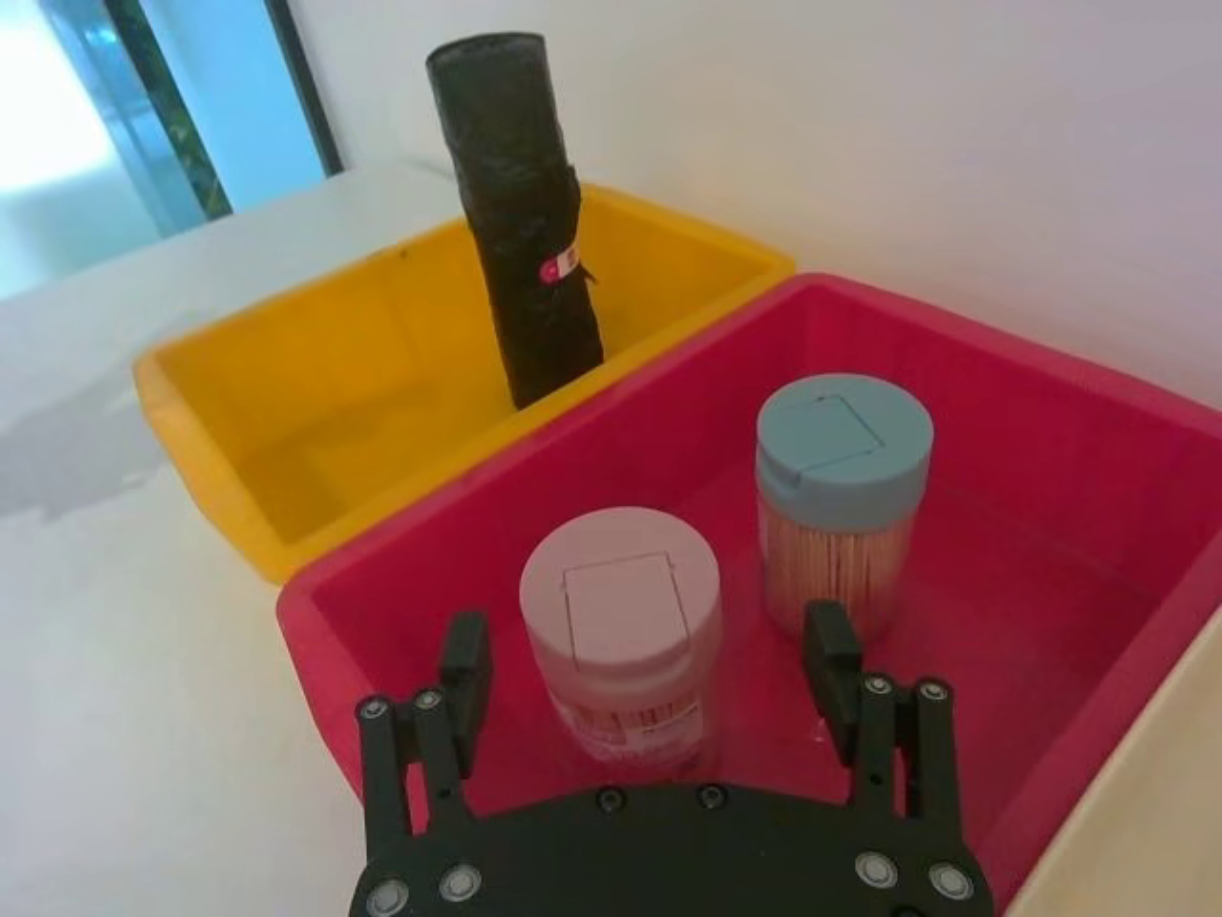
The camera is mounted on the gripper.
[request] Is the pink-lidded jar at (623, 629) farther from the camera than the blue-lidded jar at (842, 499), or is it the other way around? Reply in plain English.
[reply] Of the pink-lidded jar at (623, 629) and the blue-lidded jar at (842, 499), the one with the larger depth is the blue-lidded jar.
[request] Tell me the width of the pink-lidded jar at (623, 629) in the real world. Reply in plain English.
[reply] The pink-lidded jar at (623, 629) is roughly 0.046 m across.
[request] length the pink-lidded jar at (623, 629) please
Reply in plain English.
[reply] Tip to tip, the pink-lidded jar at (623, 629) measures about 0.066 m.
